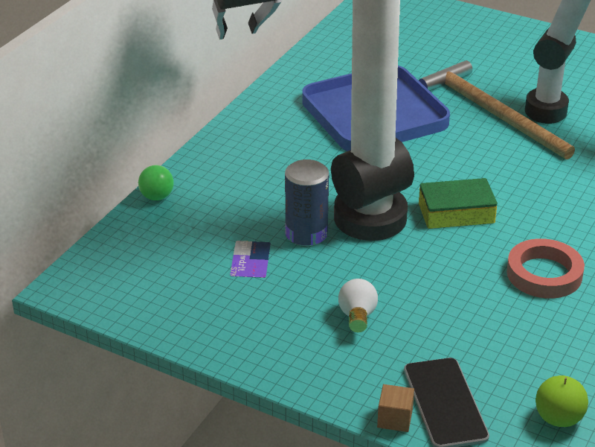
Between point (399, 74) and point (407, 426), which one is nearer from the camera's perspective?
point (407, 426)

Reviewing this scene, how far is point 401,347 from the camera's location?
5.945 feet

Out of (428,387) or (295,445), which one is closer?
(428,387)

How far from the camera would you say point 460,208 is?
201.2 cm

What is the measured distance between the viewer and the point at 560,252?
1.952 metres

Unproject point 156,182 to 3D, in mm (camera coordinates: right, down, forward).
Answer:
(-223, -64, 2051)

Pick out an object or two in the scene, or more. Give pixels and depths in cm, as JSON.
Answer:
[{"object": "block", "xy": [395, 407], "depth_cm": 166.1}, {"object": "ball", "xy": [155, 182], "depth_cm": 205.1}]

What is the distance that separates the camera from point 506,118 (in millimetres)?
2260

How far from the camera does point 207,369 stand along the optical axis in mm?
1775

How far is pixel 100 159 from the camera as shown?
6.926ft

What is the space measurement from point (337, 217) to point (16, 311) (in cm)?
50.7

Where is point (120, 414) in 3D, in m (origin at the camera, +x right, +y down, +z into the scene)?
(-0.333, 0.358, 2.433)

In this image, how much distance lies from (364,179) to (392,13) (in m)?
0.261

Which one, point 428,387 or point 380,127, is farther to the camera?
point 380,127

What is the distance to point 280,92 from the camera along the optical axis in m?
2.356

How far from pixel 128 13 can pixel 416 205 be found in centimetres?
55.2

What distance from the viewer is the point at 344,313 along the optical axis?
6.072 ft

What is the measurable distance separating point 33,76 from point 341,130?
59.2 cm
